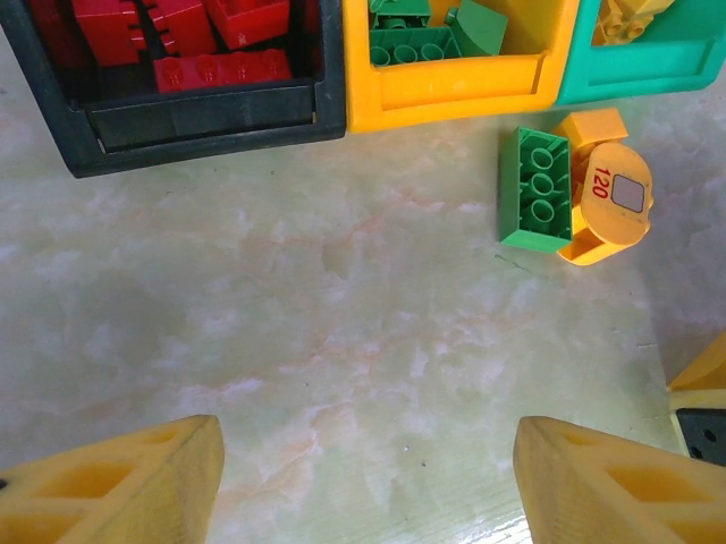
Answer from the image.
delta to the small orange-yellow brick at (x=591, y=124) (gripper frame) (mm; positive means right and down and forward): [122, -24, 187]
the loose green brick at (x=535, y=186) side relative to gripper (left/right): right
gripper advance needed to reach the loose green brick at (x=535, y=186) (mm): 172
